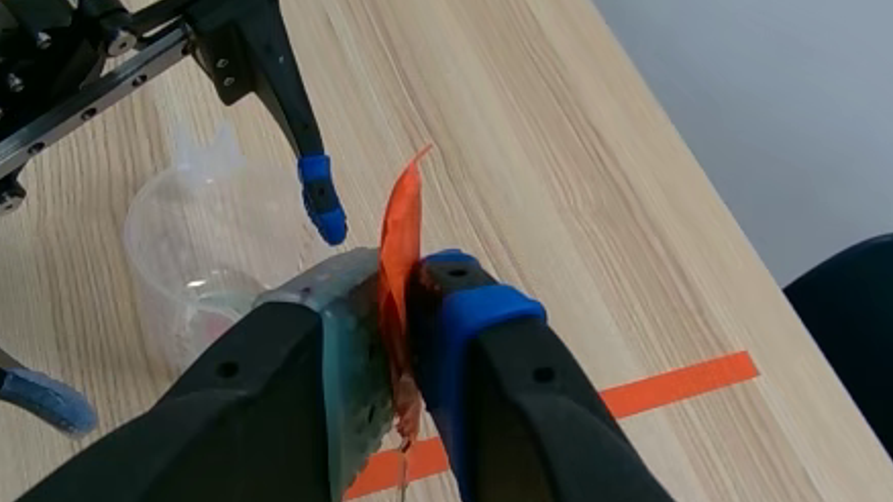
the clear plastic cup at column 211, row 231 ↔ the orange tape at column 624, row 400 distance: 0.270 meters.
